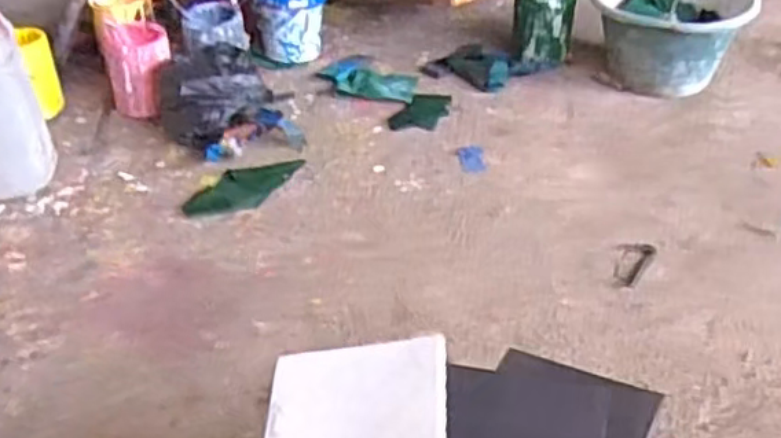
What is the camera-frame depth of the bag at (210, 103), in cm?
135.2
